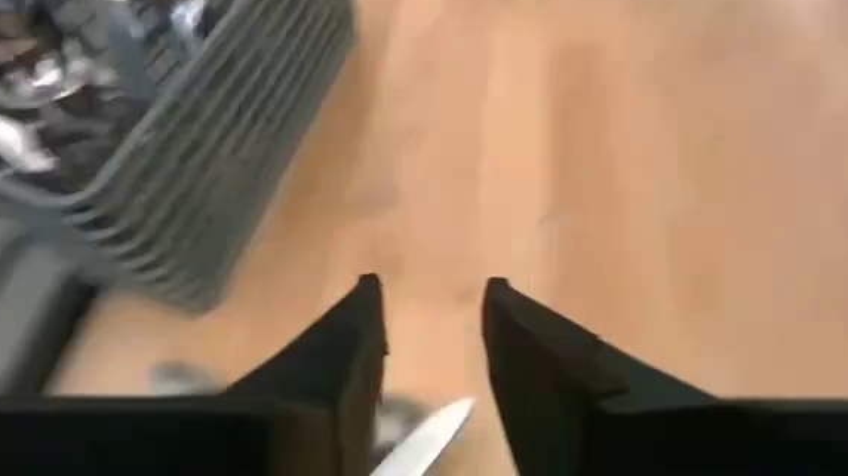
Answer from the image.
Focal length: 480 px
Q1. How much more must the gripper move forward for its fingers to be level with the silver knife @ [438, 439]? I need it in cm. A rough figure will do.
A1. 7

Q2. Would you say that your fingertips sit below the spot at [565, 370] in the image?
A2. No.

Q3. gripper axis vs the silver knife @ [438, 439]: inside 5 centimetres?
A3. No.

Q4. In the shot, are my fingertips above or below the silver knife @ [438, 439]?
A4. Above.

